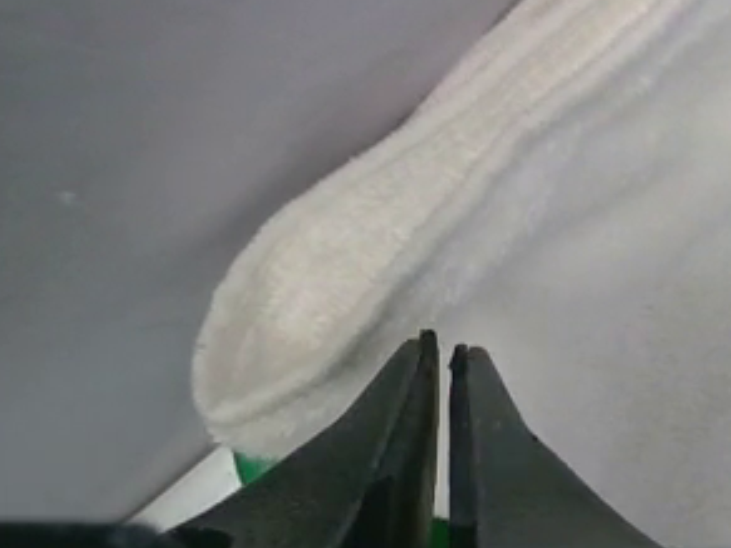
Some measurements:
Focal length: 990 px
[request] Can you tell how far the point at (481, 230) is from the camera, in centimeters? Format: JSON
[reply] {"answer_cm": 15.8}
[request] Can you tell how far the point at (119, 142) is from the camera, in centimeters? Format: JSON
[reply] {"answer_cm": 12.1}
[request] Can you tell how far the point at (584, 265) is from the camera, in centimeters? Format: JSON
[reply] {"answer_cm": 18.0}
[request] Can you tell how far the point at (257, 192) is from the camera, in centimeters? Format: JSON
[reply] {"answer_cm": 15.5}
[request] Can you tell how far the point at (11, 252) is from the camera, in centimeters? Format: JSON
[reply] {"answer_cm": 12.6}
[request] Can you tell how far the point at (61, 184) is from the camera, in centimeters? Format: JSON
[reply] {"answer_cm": 12.1}
